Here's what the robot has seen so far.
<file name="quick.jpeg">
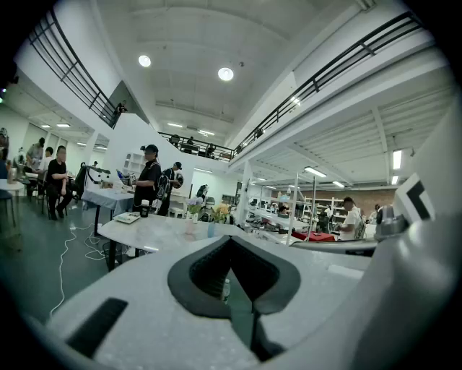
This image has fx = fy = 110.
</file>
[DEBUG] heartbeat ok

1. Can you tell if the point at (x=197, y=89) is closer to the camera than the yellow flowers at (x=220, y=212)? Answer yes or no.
no
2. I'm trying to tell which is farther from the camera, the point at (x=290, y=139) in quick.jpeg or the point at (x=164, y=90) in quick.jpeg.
the point at (x=164, y=90) in quick.jpeg
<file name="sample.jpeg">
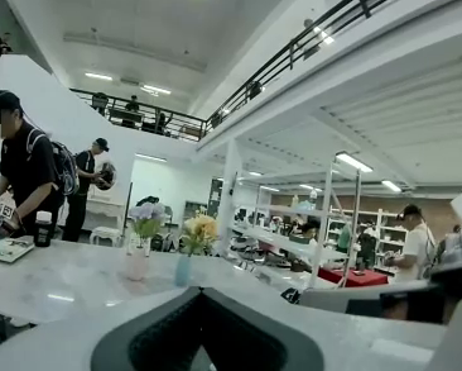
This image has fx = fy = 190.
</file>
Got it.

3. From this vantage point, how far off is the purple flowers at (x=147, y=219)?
0.6 m
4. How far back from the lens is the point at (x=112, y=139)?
3.5 m
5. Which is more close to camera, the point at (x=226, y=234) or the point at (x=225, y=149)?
the point at (x=226, y=234)
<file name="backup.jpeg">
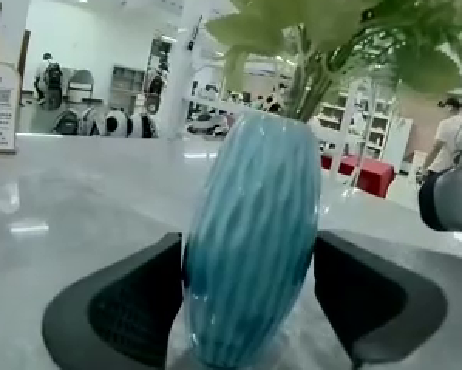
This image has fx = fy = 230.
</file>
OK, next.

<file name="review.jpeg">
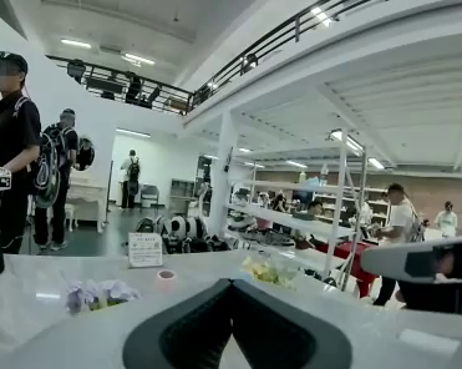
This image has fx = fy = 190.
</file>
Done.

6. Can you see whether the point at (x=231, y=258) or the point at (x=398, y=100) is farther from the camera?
the point at (x=398, y=100)
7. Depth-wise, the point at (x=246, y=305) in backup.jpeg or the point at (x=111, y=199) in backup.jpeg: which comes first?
the point at (x=246, y=305) in backup.jpeg
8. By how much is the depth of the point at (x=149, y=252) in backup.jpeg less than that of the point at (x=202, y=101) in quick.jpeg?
4.8 m
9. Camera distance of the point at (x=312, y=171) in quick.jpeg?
3.1 m
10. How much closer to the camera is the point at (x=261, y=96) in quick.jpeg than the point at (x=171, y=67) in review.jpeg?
2.0 m
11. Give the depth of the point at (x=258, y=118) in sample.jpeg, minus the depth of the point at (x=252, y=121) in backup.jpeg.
2.9 m
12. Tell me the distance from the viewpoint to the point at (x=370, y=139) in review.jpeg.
3.5 m
